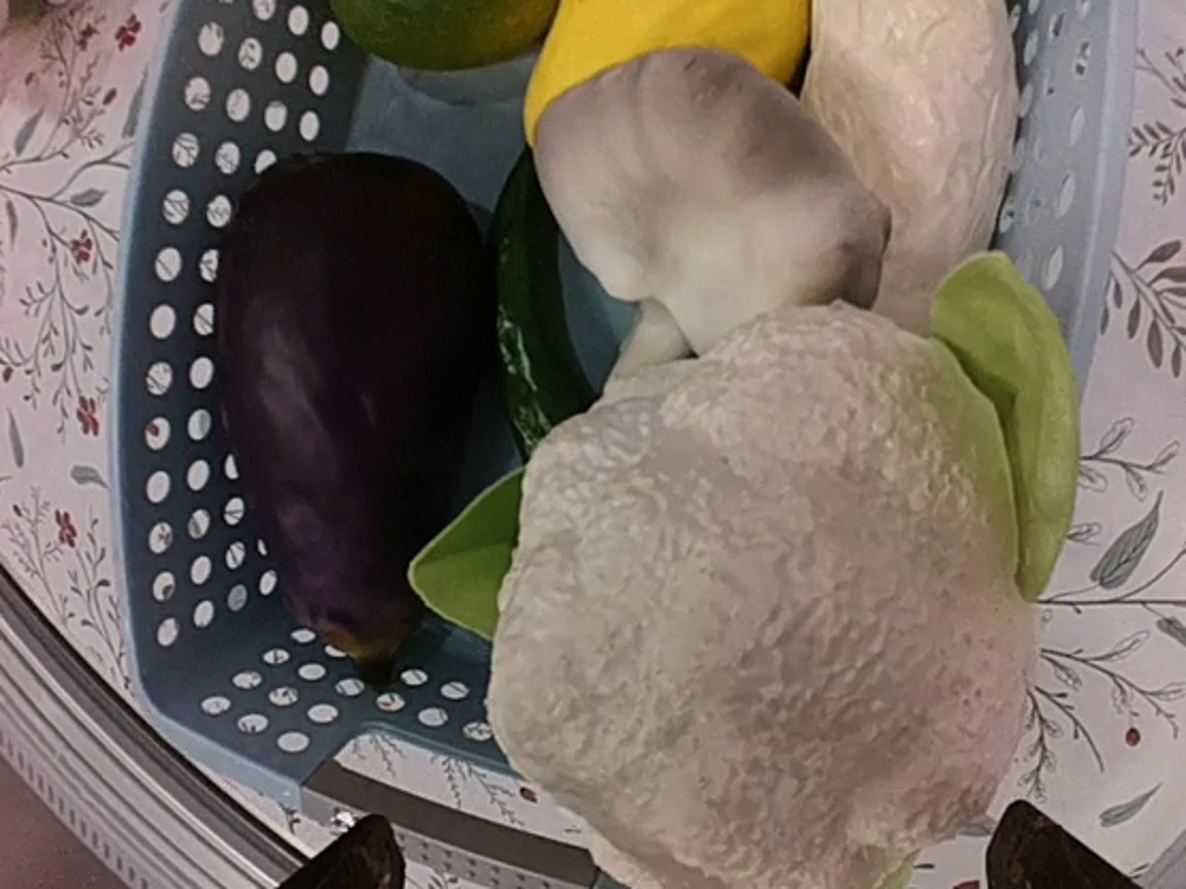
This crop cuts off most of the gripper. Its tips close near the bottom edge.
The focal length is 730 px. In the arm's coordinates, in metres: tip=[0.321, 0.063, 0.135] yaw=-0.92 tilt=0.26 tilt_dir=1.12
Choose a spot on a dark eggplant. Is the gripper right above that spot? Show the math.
Dark eggplant: at (357, 297)
Spot straight below the gripper: (698, 838)
Error right in the picture ≈ -0.080 m
Error up in the picture ≈ 0.083 m
Picture right, in the arm's axes = (cos(yaw), sin(yaw)) = (cos(-0.92), sin(-0.92)) = (0.606, -0.796)
Picture up, in the arm's axes = (-sin(yaw), cos(yaw)) = (0.796, 0.606)
Move = error right × picture right + error up × picture up = -0.080 × (0.606, -0.796) + 0.083 × (0.796, 0.606) = (0.018, 0.114) m
New position = tip + move = (0.321, 0.063) + (0.018, 0.114) = (0.339, 0.177) m
Length of the move = √(0.018² + 0.114²) = 0.115 m
Lined up (within 0.02 m)? 0.115 ≥ 0.02, so no
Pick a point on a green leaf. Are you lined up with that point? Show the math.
Green leaf: at (992, 318)
Spot straight below the gripper: (698, 838)
Error right in the picture ≈ 0.042 m
Error up in the picture ≈ 0.073 m
Picture right, in the arm's axes = (cos(yaw), sin(yaw)) = (cos(-0.92), sin(-0.92)) = (0.606, -0.796)
Picture up, in the arm's axes = (-sin(yaw), cos(yaw)) = (0.796, 0.606)
Move = error right × picture right + error up × picture up = 0.042 × (0.606, -0.796) + 0.073 × (0.796, 0.606) = (0.084, 0.011) m
New position = tip + move = (0.321, 0.063) + (0.084, 0.011) = (0.405, 0.074) m
Length of the move = √(0.084² + 0.011²) = 0.085 m
Lined up (within 0.02 m)? 0.085 ≥ 0.02, so no
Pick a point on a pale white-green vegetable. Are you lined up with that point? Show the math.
Pale white-green vegetable: at (698, 190)
Spot straight below the gripper: (698, 838)
Error right in the picture ≈ -0.003 m
Error up in the picture ≈ 0.098 m
Picture right, in the arm's axes = (cos(yaw), sin(yaw)) = (cos(-0.92), sin(-0.92)) = (0.606, -0.796)
Picture up, in the arm's axes = (-sin(yaw), cos(yaw)) = (0.796, 0.606)
Move = error right × picture right + error up × picture up = -0.003 × (0.606, -0.796) + 0.098 × (0.796, 0.606) = (0.076, 0.062) m
New position = tip + move = (0.321, 0.063) + (0.076, 0.062) = (0.397, 0.125) m
Length of the move = √(0.076² + 0.062²) = 0.098 m
Lined up (within 0.02 m)? 0.098 ≥ 0.02, so no
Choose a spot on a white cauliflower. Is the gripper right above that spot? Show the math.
White cauliflower: at (764, 647)
Spot straight below the gripper: (698, 838)
Error right in the picture ≈ 0.009 m
Error up in the picture ≈ 0.030 m
Picture right, in the arm's axes = (cos(yaw), sin(yaw)) = (cos(-0.92), sin(-0.92)) = (0.606, -0.796)
Picture up, in the arm's axes = (-sin(yaw), cos(yaw)) = (0.796, 0.606)
Move = error right × picture right + error up × picture up = 0.009 × (0.606, -0.796) + 0.030 × (0.796, 0.606) = (0.029, 0.011) m
New position = tip + move = (0.321, 0.063) + (0.029, 0.011) = (0.350, 0.074) m
Length of the move = √(0.029² + 0.011²) = 0.031 m
Lined up (within 0.02 m)? 0.031 ≥ 0.02, so no
